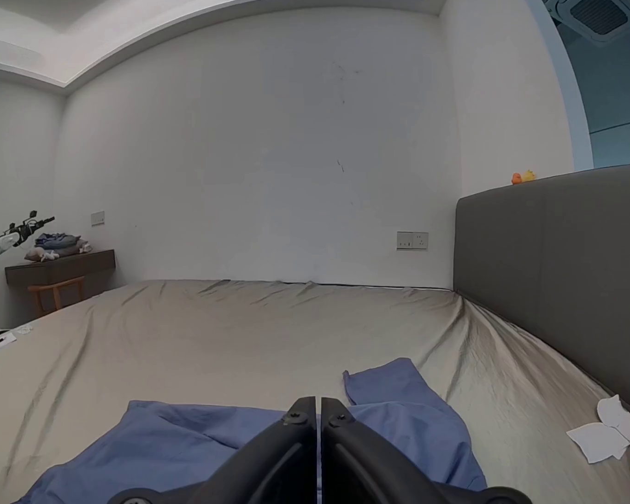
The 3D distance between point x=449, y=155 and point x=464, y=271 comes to 66 cm.
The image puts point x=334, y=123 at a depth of 137 cm.
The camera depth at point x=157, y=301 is 106 cm.
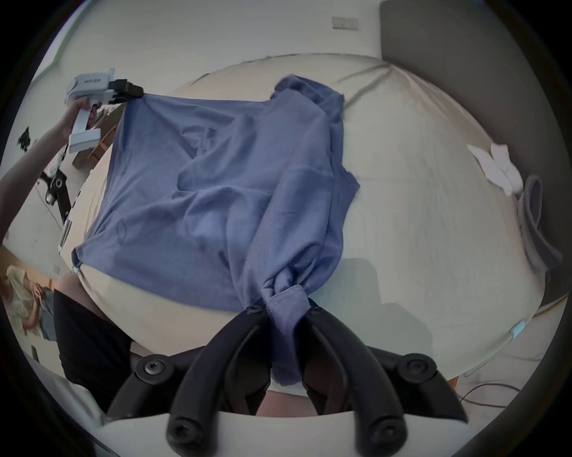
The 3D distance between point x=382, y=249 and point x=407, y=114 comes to 30 cm.
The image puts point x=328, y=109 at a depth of 22 cm.
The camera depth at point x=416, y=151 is 18 cm.
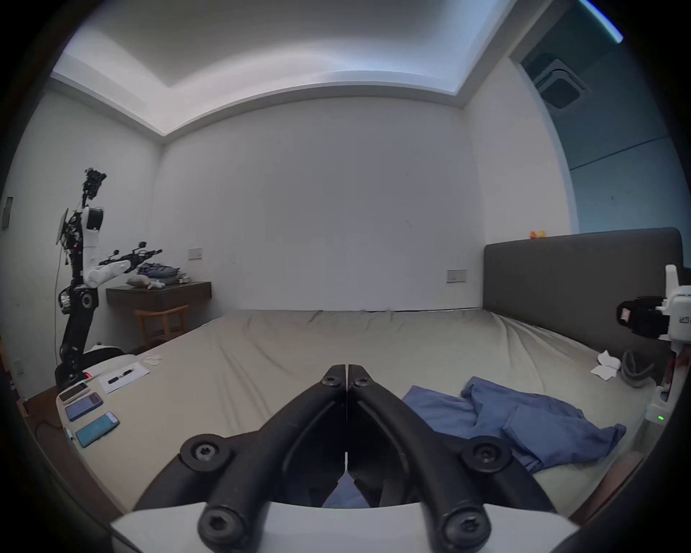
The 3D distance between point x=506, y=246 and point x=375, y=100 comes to 161 cm.
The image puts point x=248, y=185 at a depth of 145 cm.
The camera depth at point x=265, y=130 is 141 cm.
